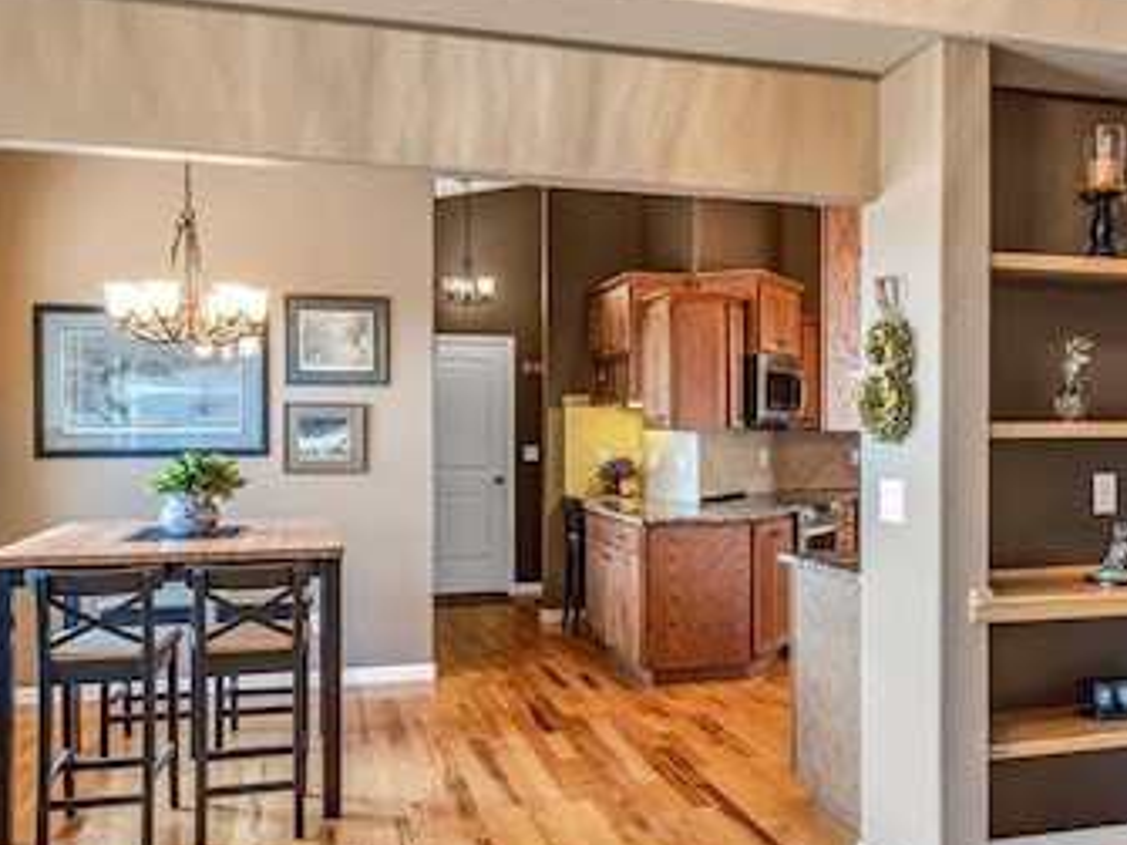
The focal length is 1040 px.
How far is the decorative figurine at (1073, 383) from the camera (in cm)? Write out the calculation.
Endpoints: (1075, 335), (1070, 421)
Real span ≈ 27.1 cm
Apparent span = √((1075 - 1070)² + (421 - 335)²) = 86 px
Distance from the camera = focal length × real span / apparent span = 1040 × 27.1 / 86 = 327.7 cm
